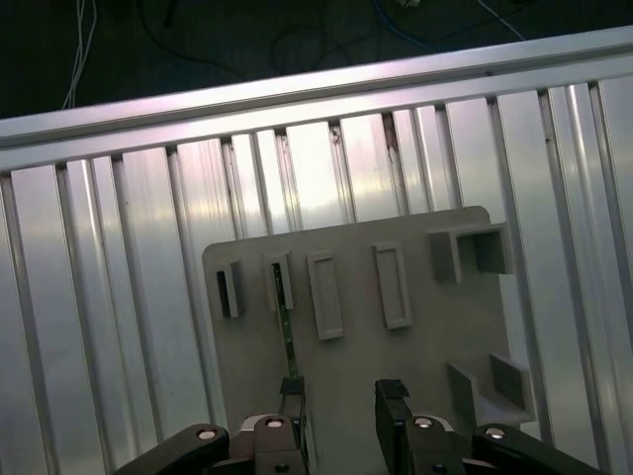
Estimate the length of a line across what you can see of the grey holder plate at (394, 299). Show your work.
Physical span ~ 20.4 cm
Opposite edges: (220, 369), (504, 328)
Apparent span = sqrt((504 - 220)**2 + (369 - 328)**2) = 287 px
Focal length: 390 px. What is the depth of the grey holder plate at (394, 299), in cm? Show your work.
Depth = focal length * physical span / apparent span = 390 * 20.4 / 287 = 27.7 cm
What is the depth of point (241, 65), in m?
1.086
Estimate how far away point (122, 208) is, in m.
0.282
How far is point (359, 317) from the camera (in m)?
0.275
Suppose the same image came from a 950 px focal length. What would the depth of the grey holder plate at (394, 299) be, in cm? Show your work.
Depth = focal length * physical span / apparent span = 950 * 20.4 / 287 = 67.5 cm
